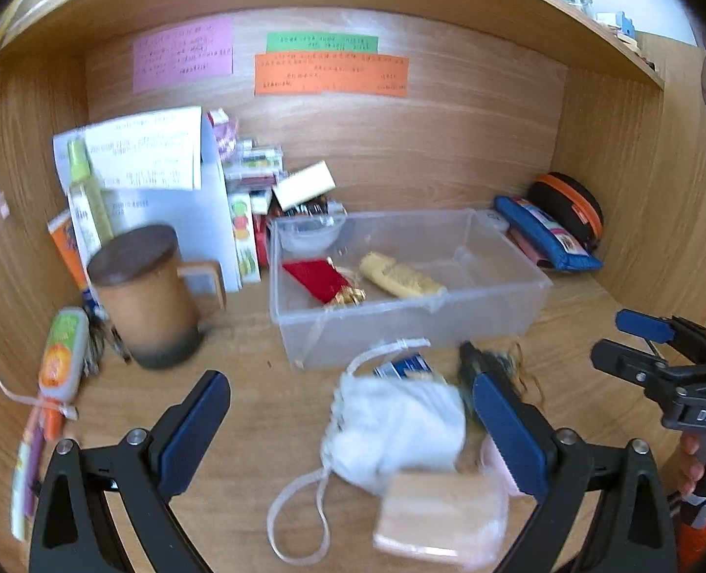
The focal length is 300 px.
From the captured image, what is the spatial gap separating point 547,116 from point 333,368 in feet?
1.812

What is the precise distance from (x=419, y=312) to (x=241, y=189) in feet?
0.743

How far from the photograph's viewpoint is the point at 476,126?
1.329ft

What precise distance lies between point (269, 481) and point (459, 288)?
0.300 metres

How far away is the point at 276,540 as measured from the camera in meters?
0.139

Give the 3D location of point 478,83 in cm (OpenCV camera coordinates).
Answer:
(19.4, -31.4, 35.8)

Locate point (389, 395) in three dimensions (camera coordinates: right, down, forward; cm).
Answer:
(2.4, 7.0, 18.4)

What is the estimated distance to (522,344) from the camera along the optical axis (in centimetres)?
28.8

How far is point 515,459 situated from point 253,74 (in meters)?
0.440

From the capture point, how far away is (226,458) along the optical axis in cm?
18.4

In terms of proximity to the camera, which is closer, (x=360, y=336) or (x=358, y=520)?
(x=358, y=520)

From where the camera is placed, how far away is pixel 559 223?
1.307ft

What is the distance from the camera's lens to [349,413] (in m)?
0.177

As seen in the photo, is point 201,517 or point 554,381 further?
point 554,381

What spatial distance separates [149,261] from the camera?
184 millimetres

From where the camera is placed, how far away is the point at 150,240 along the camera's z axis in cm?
20.8

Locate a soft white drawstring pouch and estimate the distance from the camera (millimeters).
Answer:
(396,432), 168 millimeters

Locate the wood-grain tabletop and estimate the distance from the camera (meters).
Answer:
(235, 363), 0.258 meters

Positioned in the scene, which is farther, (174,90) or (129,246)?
(174,90)
